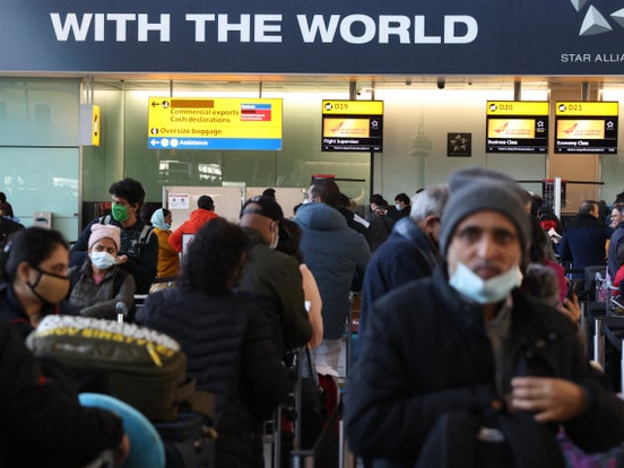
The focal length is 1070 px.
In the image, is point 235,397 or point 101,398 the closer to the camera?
point 101,398

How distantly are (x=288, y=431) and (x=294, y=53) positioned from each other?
1294 centimetres

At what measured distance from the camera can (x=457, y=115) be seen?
66.5ft

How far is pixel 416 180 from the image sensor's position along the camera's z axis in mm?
20309

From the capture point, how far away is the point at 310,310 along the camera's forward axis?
6.43m

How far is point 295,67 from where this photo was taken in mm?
18167

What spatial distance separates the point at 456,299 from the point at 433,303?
65mm

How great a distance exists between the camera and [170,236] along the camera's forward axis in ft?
35.3

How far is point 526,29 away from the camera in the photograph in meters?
17.9

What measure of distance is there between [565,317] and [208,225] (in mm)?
1865

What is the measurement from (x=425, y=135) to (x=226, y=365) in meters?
16.4

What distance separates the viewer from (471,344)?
275cm

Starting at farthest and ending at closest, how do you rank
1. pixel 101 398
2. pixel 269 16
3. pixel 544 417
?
pixel 269 16, pixel 101 398, pixel 544 417

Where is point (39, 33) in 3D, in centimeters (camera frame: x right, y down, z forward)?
(-470, -346, 1835)

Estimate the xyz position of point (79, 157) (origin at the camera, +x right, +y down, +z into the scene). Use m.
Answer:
(-4.09, -1.34, 18.80)

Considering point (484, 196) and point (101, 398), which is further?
point (101, 398)

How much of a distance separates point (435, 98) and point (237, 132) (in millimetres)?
3934

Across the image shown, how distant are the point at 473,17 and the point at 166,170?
637 centimetres

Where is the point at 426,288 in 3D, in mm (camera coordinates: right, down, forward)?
(303, 145, 2842)

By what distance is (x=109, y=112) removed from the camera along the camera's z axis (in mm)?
19970

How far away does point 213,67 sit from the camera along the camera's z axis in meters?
18.3

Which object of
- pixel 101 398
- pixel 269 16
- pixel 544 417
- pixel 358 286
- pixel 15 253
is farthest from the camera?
pixel 269 16

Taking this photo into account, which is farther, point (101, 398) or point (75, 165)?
point (75, 165)
